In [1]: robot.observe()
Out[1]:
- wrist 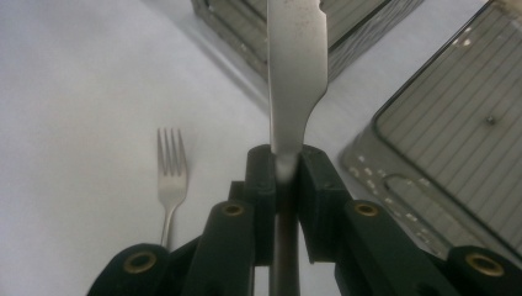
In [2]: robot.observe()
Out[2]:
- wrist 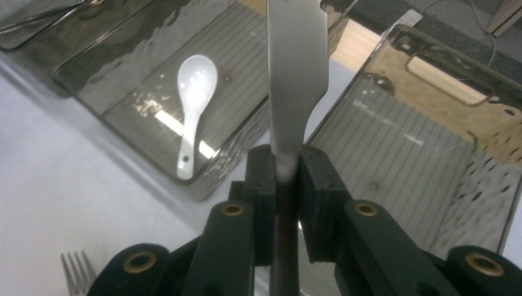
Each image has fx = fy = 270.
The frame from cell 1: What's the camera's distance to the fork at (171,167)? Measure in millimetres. 223
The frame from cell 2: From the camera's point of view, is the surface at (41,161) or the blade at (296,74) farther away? surface at (41,161)
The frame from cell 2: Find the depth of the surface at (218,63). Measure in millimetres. 318
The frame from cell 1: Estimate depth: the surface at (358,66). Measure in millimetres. 252
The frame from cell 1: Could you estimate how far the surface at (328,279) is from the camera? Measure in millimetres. 202
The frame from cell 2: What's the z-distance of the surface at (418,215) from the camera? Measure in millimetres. 267
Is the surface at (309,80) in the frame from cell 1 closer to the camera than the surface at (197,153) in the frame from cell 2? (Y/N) Y
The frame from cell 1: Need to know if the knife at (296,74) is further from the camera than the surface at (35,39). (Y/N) N
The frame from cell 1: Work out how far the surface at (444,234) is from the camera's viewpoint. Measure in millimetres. 179
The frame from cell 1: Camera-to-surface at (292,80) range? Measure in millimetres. 95
